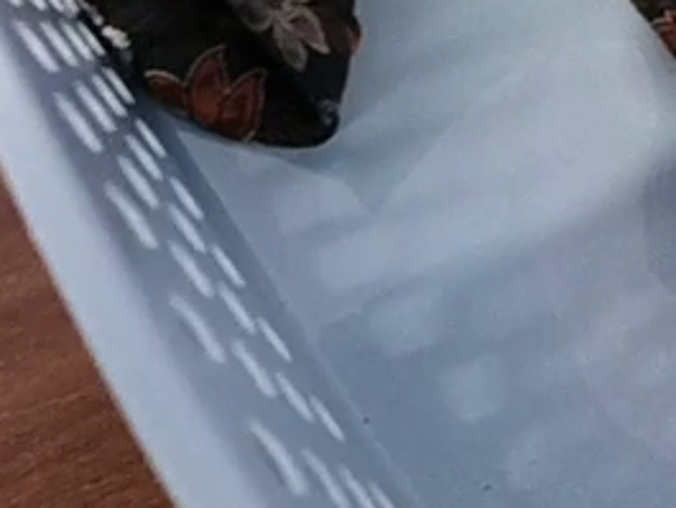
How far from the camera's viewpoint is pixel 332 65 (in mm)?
154

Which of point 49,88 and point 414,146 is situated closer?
point 49,88

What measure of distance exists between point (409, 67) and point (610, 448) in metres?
0.082

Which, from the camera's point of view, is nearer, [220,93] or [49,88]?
[49,88]

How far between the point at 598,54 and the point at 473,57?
0.96 inches

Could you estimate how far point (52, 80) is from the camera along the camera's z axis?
0.300ft

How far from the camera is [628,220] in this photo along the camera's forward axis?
0.147m

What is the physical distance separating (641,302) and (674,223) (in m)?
0.016

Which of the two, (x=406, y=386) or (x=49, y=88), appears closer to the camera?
(x=49, y=88)

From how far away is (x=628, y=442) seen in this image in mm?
133

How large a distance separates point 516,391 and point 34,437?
9.1 centimetres

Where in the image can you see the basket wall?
(317, 437)

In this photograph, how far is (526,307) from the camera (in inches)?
5.70

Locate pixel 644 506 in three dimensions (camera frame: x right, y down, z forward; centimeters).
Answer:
(4.9, 4.0, 12.8)

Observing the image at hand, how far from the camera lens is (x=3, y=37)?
0.270 ft

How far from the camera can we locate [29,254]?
0.571ft

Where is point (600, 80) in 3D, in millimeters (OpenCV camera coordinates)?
(50, -33, 158)

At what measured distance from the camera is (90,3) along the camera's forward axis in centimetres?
16.2
